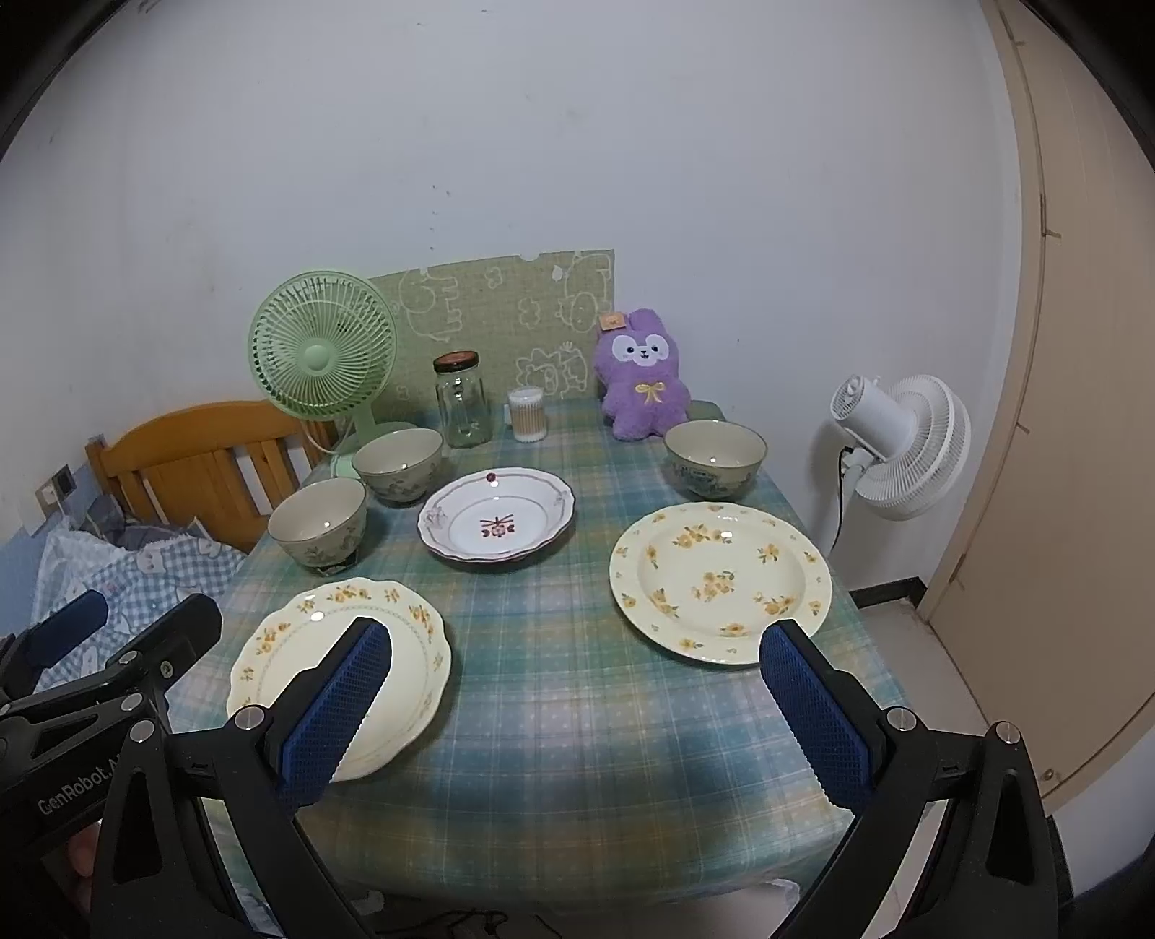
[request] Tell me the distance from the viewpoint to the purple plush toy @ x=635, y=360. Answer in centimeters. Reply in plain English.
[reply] From the viewpoint of this photo, the purple plush toy @ x=635, y=360 is 64.5 centimeters away.
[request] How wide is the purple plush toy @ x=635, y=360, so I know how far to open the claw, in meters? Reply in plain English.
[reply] The purple plush toy @ x=635, y=360 has a width of 0.119 meters.
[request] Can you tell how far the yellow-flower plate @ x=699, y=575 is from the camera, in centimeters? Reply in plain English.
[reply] Looking through the camera, the yellow-flower plate @ x=699, y=575 is about 41.1 centimeters away.
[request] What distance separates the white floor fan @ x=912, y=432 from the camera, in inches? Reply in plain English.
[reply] The depth of the white floor fan @ x=912, y=432 is 24.0 inches.
